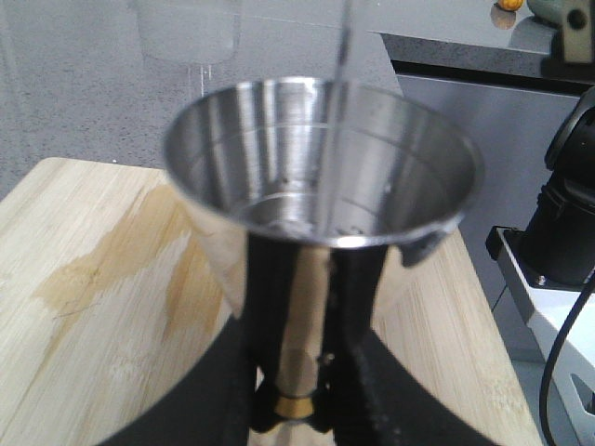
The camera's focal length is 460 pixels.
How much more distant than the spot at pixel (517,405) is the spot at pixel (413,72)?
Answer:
Around 58.2 centimetres deeper.
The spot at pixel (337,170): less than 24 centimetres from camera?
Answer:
yes
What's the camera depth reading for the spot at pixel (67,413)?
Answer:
The camera is 17.3 centimetres from the spot at pixel (67,413).
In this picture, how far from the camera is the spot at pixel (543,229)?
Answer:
Roughly 42.1 centimetres from the viewpoint.
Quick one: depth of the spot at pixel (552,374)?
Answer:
40.1 centimetres or so.
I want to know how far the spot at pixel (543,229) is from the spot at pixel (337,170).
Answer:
Approximately 37.0 centimetres.
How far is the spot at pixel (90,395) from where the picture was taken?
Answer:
18.0 centimetres, roughly.
